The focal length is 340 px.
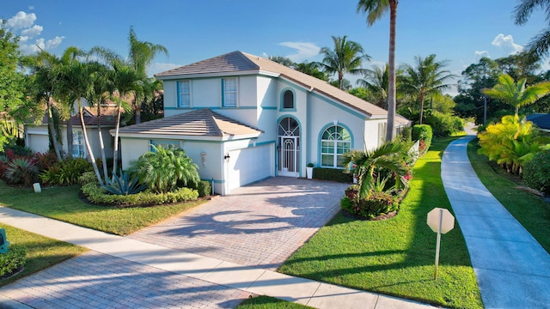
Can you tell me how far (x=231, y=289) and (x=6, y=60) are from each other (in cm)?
1316

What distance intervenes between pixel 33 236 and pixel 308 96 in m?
13.7

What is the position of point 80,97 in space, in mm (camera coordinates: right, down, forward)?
(-8732, -2564, 15148)

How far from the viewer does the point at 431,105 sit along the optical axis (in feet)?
193

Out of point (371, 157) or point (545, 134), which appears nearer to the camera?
point (371, 157)

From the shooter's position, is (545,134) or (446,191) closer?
(446,191)

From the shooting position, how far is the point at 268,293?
7176 millimetres

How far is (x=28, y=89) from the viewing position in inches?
629

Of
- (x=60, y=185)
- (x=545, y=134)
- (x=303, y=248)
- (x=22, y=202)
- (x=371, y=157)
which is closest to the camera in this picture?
(x=303, y=248)

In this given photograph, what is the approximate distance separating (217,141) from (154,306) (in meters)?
9.25

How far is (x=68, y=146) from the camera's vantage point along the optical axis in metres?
21.2

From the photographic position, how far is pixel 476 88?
5597cm

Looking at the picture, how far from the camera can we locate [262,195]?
15.5m

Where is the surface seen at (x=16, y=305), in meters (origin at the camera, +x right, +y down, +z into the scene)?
(-5.35, 3.13, 7.00)

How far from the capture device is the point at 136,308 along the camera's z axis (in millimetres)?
6746

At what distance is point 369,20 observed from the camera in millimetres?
17156

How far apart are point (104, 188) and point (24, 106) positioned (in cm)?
451

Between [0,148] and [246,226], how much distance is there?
9119mm

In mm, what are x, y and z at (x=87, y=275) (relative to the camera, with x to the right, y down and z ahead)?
(-4527, 2932, 8141)

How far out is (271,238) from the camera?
10.4m

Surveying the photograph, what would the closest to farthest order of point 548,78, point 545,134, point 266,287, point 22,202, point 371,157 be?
point 266,287 < point 371,157 < point 22,202 < point 545,134 < point 548,78

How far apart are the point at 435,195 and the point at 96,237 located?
1332 centimetres

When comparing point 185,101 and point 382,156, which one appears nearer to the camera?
point 382,156
